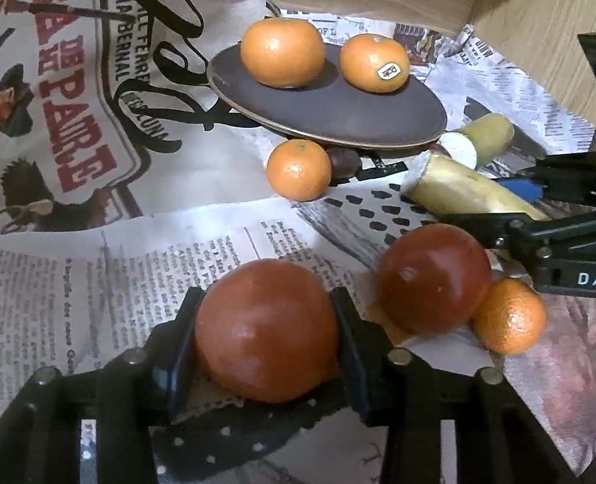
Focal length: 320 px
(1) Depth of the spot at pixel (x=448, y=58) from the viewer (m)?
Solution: 0.414 m
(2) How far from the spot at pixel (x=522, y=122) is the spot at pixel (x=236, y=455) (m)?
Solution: 0.451 m
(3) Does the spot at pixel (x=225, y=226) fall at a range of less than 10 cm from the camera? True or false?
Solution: false
